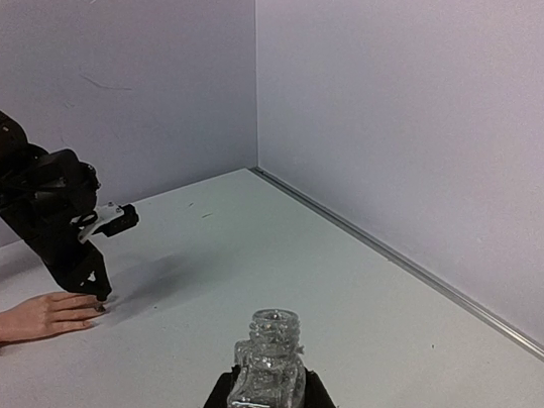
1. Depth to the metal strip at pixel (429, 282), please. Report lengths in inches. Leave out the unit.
20.9
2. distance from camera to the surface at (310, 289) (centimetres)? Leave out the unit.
52.1
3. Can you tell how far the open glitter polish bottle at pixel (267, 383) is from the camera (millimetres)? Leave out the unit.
74
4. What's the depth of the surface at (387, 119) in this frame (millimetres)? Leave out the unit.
554
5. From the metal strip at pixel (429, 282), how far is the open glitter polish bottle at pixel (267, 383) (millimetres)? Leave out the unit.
534
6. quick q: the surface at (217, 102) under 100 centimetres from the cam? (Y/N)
Y.
